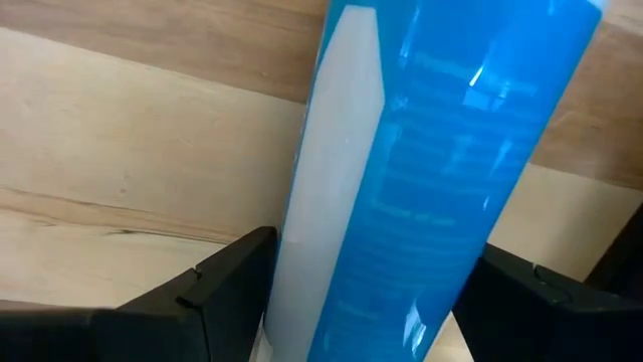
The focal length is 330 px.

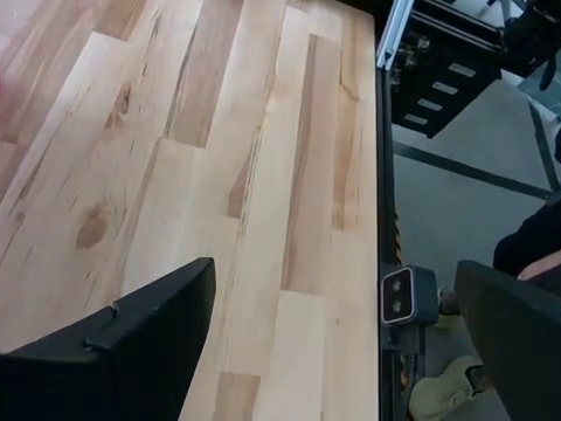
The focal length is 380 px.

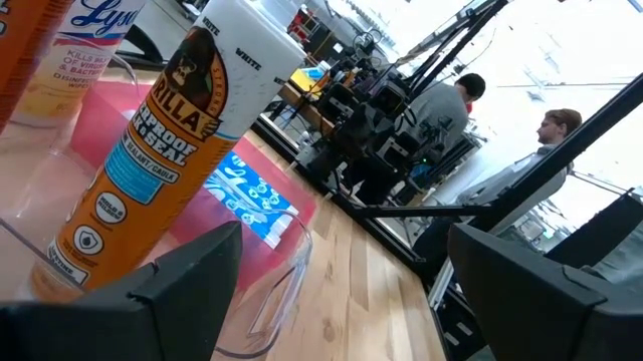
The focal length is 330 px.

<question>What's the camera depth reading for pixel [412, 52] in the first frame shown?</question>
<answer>about 56 millimetres</answer>
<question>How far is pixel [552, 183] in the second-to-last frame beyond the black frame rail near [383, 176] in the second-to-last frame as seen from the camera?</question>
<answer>about 1500 millimetres</answer>
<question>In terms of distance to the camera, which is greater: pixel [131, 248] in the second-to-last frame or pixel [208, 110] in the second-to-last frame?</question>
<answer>pixel [208, 110] in the second-to-last frame</answer>
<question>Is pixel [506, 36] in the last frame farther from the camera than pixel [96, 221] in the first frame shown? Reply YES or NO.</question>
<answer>YES</answer>
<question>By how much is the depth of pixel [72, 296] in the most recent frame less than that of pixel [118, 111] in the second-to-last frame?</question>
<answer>159 millimetres</answer>
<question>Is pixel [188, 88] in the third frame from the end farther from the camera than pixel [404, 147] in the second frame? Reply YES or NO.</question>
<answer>NO</answer>
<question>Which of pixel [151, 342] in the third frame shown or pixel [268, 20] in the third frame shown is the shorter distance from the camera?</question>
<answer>pixel [151, 342] in the third frame shown</answer>
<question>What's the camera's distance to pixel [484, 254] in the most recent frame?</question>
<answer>about 87 millimetres</answer>
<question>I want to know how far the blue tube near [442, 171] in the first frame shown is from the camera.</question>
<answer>about 62 millimetres</answer>
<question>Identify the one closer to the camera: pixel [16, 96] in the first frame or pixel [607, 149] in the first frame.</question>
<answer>pixel [16, 96] in the first frame</answer>
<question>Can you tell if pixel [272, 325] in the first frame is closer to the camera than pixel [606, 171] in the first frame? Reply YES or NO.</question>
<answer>YES</answer>
